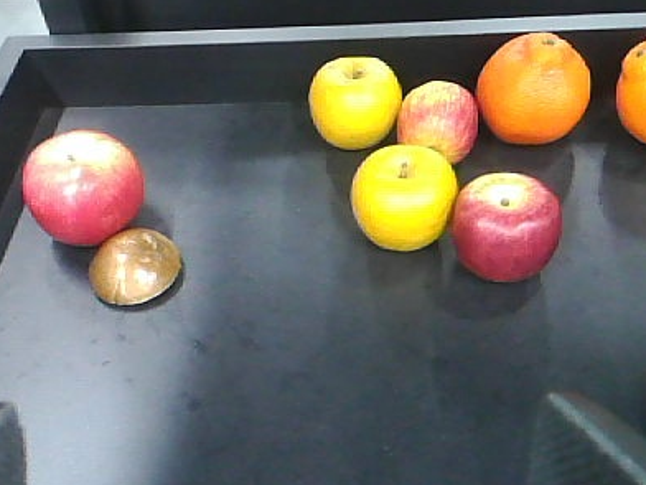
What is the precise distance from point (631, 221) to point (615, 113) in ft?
0.456

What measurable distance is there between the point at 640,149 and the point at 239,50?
1.193 feet

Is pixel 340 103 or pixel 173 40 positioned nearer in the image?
pixel 340 103

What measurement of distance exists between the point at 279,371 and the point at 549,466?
1.519 ft

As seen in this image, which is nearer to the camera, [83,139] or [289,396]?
[289,396]

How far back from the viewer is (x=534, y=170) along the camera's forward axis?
707mm

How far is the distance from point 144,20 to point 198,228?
0.940ft

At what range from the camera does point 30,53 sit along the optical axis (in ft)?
2.486

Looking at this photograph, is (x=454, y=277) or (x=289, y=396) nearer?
(x=289, y=396)

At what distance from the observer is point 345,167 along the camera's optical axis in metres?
0.722

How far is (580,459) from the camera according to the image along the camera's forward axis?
0.348 ft

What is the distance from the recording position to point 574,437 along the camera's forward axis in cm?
10.7

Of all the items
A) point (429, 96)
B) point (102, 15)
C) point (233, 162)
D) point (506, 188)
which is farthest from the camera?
point (102, 15)

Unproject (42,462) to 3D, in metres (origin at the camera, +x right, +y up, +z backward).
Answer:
(-0.184, -0.144, -0.527)

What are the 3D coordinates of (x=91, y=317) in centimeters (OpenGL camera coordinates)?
(-17.6, -5.7, -61.2)

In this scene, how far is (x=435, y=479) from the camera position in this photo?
0.511m

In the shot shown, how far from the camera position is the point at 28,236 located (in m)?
0.677

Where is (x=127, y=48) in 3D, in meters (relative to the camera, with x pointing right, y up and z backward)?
(-0.182, 0.180, -0.751)

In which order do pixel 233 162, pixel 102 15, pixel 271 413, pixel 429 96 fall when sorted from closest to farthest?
1. pixel 271 413
2. pixel 429 96
3. pixel 233 162
4. pixel 102 15

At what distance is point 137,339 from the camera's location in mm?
596

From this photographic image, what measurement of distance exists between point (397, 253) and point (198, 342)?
0.172 meters

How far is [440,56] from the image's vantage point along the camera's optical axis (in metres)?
0.755

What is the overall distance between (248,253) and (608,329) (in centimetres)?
27.4
